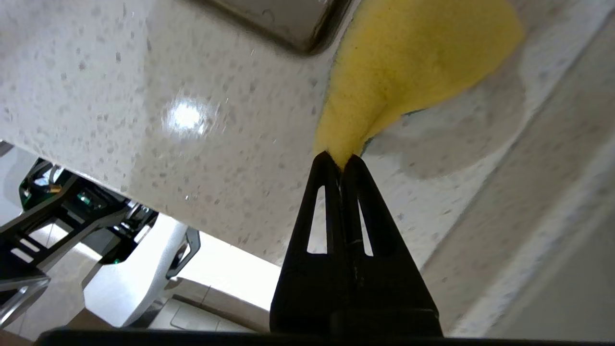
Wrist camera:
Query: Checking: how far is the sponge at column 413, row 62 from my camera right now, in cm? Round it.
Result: 13 centimeters.
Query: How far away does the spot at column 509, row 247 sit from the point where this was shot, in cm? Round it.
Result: 15 centimeters.
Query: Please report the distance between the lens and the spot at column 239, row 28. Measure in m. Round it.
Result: 0.15 meters.
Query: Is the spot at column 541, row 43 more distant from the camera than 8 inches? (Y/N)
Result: N.
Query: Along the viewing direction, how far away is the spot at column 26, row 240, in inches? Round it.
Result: 29 inches.
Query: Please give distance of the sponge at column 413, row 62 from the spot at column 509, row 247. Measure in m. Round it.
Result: 0.10 meters.
